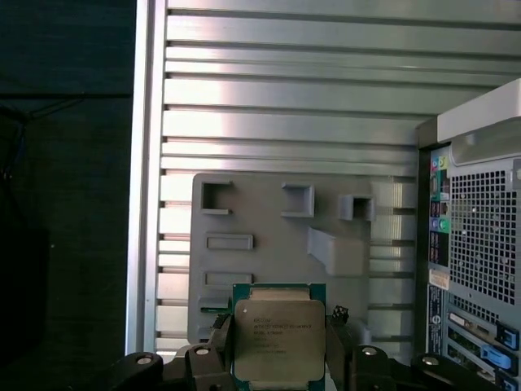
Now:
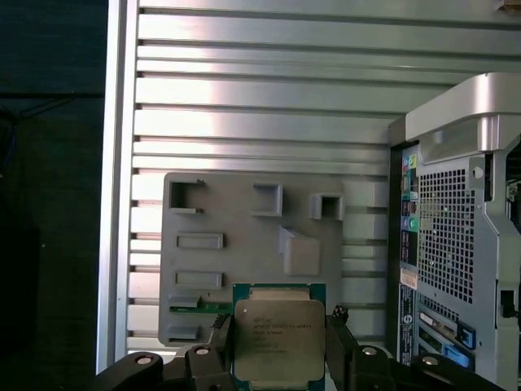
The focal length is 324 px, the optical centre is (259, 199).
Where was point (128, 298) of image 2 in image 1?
[156, 299]
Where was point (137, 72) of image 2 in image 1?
[165, 73]
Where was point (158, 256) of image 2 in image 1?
[186, 257]
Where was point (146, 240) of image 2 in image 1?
[174, 241]
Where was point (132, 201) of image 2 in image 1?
[160, 202]
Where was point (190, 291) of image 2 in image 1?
[219, 292]
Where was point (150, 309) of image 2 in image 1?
[178, 310]
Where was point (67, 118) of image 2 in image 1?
[77, 118]
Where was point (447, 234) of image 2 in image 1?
[484, 235]
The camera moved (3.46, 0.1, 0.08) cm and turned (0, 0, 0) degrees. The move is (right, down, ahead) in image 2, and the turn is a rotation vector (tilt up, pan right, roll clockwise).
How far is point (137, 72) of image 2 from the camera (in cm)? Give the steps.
In image 1: (165, 73)
Lens distortion: small
Corrected for the turn = (165, 73) rotated by (0, 0, 0) degrees = (165, 73)
Disparity in x = 165 − 137 = 28 px
Pixels from centre = 165 − 259 = -94 px
Depth = (focal length × move right − pixels from centre × move ahead) / disparity = (324 × 3.46 − (-94) × 0.08) / 28 = (1121.04 − (-7.52)) / 28 = 1128.56 / 28 = 40.3 cm
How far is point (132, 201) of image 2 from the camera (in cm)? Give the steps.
In image 1: (160, 202)
Lens distortion: small
Corrected for the turn = (160, 202) rotated by (0, 0, 0) degrees = (160, 202)
Disparity in x = 160 − 132 = 28 px
Pixels from centre = 160 − 259 = -99 px
Depth = (focal length × move right − pixels from centre × move ahead) / disparity = (324 × 3.46 − (-99) × 0.08) / 28 = (1121.04 − (-7.92)) / 28 = 1128.96 / 28 = 40.3 cm
